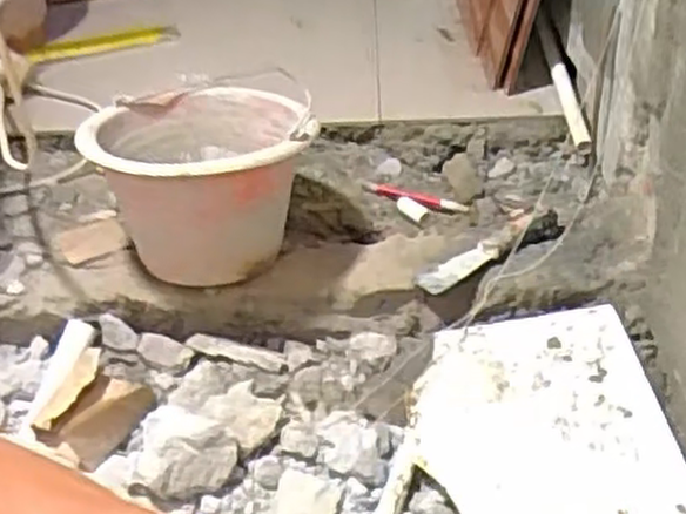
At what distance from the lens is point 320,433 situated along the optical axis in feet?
3.20

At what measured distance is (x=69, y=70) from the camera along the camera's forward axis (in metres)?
1.48

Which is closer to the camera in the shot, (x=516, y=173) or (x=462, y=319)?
(x=462, y=319)

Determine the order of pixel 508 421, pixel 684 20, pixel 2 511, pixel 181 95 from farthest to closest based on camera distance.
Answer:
1. pixel 181 95
2. pixel 508 421
3. pixel 684 20
4. pixel 2 511

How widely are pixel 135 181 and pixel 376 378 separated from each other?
33.6 cm

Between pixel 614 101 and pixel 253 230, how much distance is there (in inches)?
17.49

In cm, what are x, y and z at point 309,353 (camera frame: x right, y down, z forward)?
(-3.7, 11.1, 107.6)

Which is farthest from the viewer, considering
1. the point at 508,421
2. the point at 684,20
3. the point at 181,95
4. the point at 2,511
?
the point at 181,95

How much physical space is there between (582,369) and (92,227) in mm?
613

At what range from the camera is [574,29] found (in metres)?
1.22

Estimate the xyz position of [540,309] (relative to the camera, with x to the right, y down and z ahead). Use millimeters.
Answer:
(229, 61, 1054)

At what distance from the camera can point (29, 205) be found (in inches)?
47.33

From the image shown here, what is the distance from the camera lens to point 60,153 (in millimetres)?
1269

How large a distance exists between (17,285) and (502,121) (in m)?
0.65

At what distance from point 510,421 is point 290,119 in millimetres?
439

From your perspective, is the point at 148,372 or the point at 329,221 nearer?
the point at 148,372

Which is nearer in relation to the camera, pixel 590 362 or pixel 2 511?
pixel 2 511

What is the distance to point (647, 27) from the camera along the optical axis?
0.92 metres

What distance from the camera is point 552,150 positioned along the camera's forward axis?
1.21 meters

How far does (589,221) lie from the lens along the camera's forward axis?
3.687ft

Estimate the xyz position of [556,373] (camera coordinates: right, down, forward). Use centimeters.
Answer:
(22.7, 12.4, 96.9)

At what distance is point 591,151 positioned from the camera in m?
1.16

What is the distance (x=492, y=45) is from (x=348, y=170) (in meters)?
0.29
